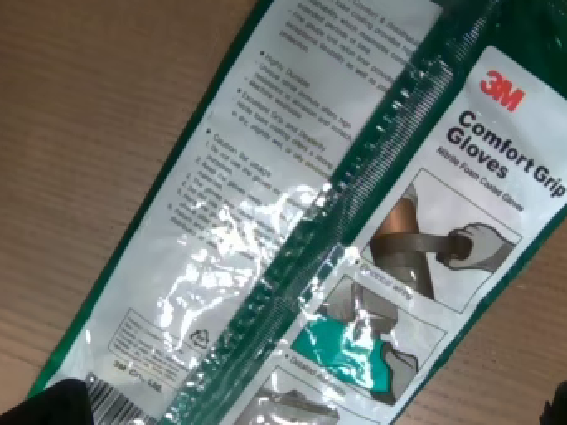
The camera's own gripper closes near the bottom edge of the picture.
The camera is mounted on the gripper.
hmm, the package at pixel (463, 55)... left of my hand or right? -> Right
Tell me whether the jaws would still fall short of the barcode once pushed 240 mm along their axis. -> No
how much further does the gripper need to advance to be level with the package
Give it in millimetres. -> 125 mm
how much to move the arm left or right and up or down so it lines up with the barcode
Give it in millimetres. -> Left by 85 mm, down by 117 mm
